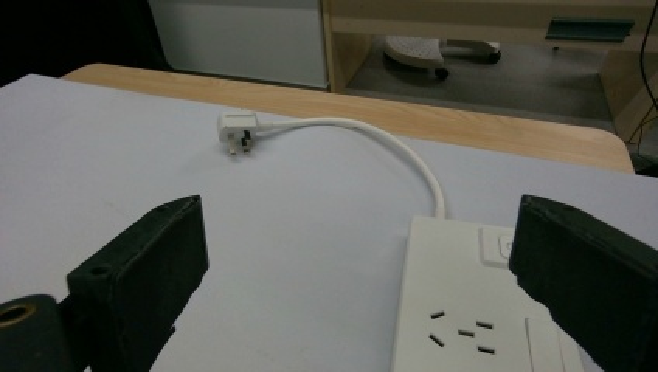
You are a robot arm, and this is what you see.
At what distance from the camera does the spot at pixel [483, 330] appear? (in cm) 16.8
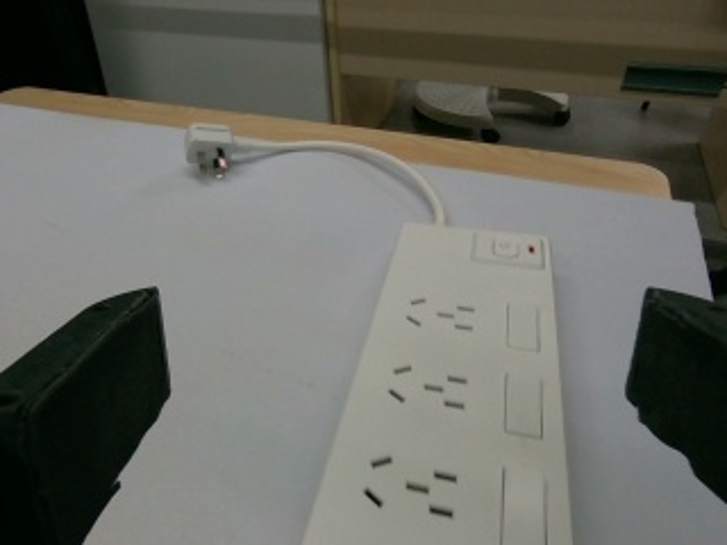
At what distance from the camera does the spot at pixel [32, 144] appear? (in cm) 47.0
